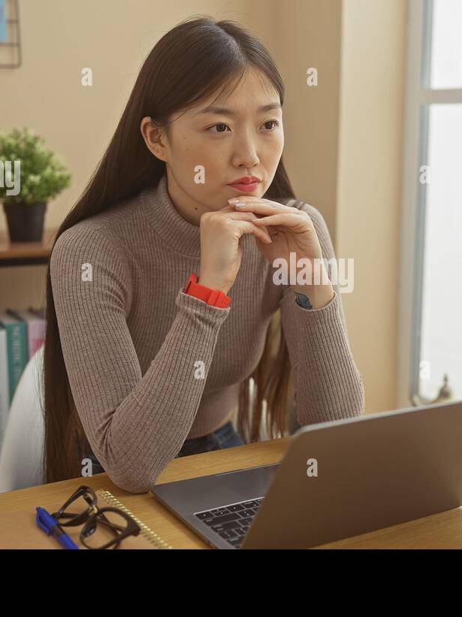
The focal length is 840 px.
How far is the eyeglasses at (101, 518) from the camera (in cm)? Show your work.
Edges: (74, 491), (139, 535)
Real size across the view ~ 8.7 cm
Size in the image = sqrt((139 - 74)**2 + (535 - 491)**2) = 78 px
Distance from the camera = focal length * real size / size in the image = 840 * 8.7 / 78 = 93.7 cm
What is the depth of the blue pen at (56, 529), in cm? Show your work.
Edges: (35, 509), (78, 548)
Real size across the view ~ 6.3 cm
Size in the image = sqrt((78 - 35)**2 + (548 - 509)**2) = 58 px
Distance from the camera = focal length * real size / size in the image = 840 * 6.3 / 58 = 91.2 cm
